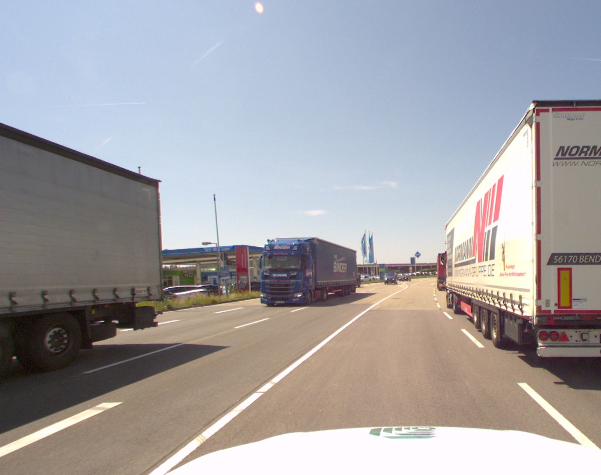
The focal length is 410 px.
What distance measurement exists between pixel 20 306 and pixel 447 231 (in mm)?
14905

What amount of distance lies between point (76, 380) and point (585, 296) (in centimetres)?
761

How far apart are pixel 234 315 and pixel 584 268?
1574 cm

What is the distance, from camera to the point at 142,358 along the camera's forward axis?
9.00 meters

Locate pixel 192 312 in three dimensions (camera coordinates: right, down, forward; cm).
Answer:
(-489, 365, 2126)

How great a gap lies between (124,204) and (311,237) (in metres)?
16.3

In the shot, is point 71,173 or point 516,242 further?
point 71,173

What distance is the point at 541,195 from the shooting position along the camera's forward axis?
4.75 meters

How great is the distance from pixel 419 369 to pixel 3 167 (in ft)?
23.8

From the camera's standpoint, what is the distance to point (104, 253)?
958 cm

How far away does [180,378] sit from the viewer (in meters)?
6.82

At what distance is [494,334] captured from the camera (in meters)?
8.27

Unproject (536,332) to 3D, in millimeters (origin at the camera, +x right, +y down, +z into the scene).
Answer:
(3530, 1388, 5390)

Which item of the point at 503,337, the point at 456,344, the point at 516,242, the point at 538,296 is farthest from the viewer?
the point at 456,344

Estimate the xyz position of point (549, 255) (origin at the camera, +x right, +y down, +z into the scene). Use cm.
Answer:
(315, 20, 458)

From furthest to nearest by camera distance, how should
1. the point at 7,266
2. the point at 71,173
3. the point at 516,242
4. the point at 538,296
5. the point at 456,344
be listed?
1. the point at 71,173
2. the point at 456,344
3. the point at 7,266
4. the point at 516,242
5. the point at 538,296

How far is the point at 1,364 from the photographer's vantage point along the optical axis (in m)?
7.46

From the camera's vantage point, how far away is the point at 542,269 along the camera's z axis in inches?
183

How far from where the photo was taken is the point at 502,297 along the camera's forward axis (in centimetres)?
665

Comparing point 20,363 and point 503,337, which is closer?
point 503,337

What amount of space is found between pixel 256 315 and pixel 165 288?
24.0ft

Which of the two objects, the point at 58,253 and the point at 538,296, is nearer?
the point at 538,296

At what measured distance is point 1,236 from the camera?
24.8ft
